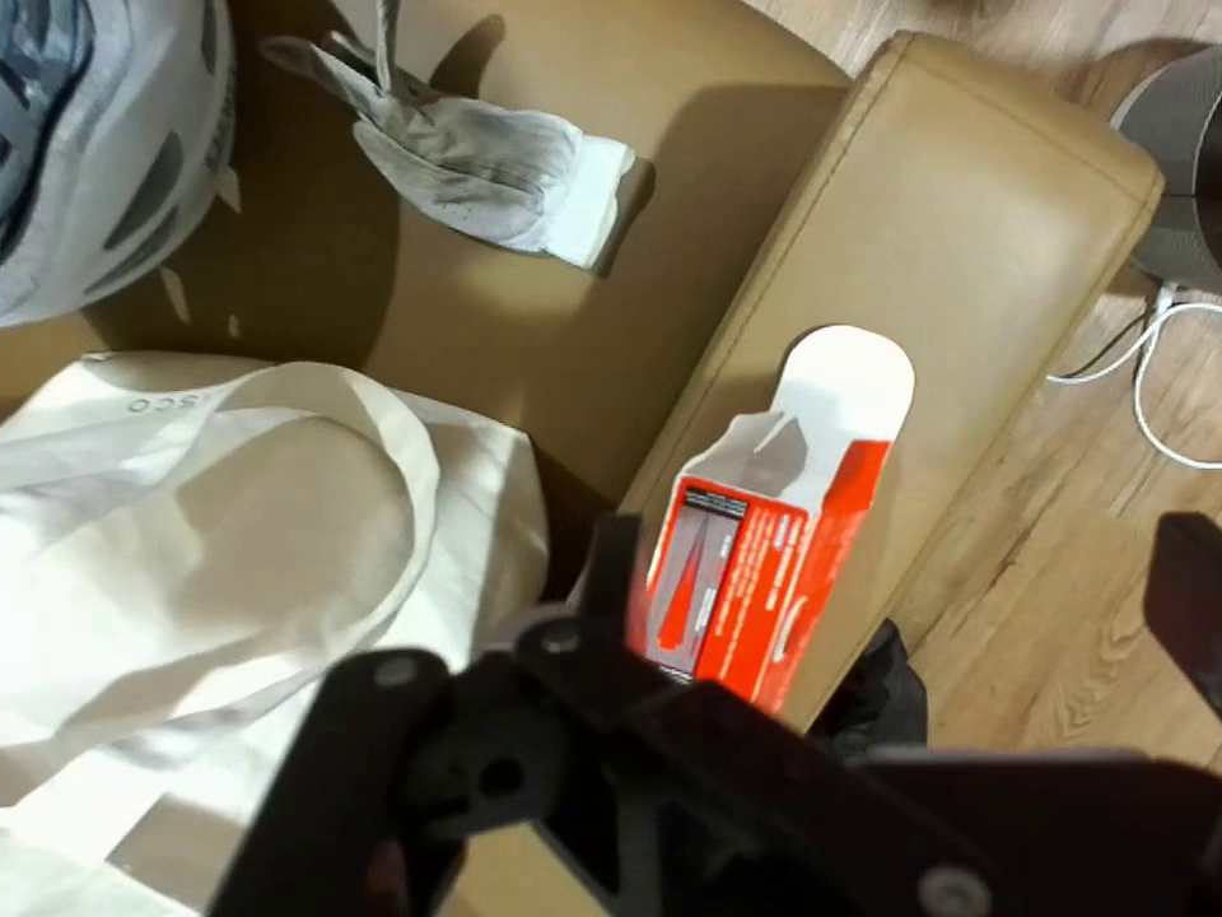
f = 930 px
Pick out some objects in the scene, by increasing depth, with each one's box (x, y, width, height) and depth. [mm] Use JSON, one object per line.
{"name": "red cardboard box", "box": [628, 326, 286, 386], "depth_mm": 289}
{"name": "gray work glove", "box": [261, 0, 374, 269], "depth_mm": 504}

